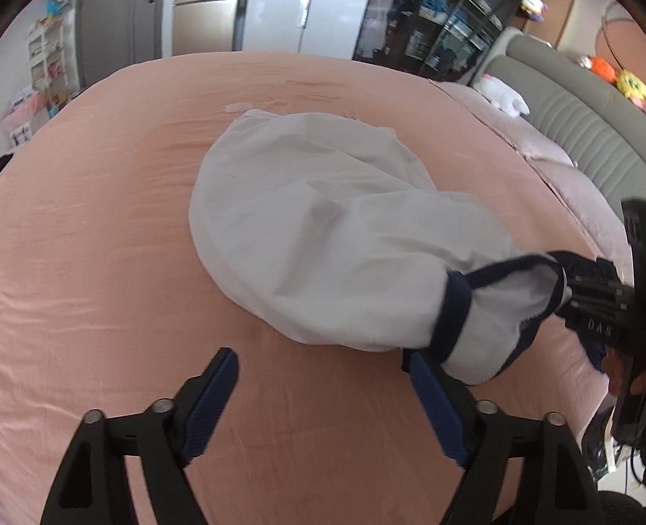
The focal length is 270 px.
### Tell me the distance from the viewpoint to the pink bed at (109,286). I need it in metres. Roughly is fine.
That's 0.17 m.

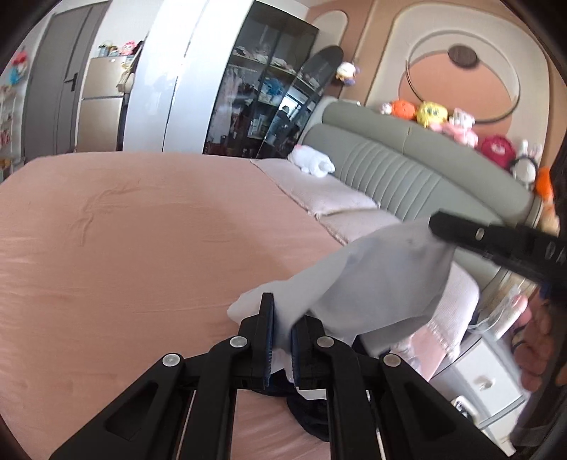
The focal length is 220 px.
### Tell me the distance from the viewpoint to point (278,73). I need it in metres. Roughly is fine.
That's 1.67 m.

